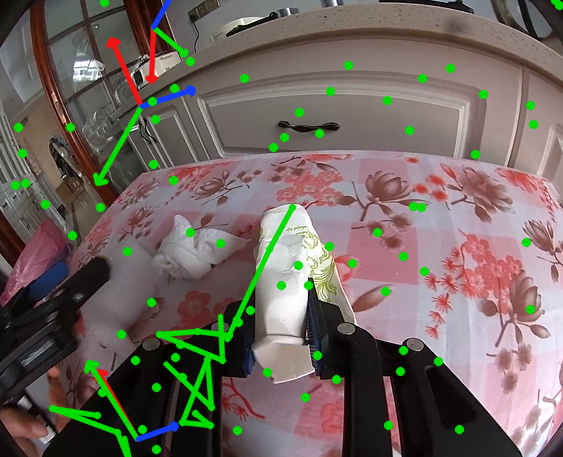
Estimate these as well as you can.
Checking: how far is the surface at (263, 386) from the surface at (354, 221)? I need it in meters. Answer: 0.148
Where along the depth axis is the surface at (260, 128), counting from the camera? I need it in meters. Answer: 0.463
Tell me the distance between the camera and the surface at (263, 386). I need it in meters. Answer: 0.112
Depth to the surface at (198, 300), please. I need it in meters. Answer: 0.169
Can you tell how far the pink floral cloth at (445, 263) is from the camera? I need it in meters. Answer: 0.136
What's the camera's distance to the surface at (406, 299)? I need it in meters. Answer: 0.129
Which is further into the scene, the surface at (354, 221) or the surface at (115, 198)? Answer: surface at (115, 198)
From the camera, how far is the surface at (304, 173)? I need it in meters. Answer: 0.259
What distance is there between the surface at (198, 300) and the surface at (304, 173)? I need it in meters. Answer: 0.181
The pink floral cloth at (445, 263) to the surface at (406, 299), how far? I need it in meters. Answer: 0.046
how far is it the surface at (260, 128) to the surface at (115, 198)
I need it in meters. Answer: 1.194
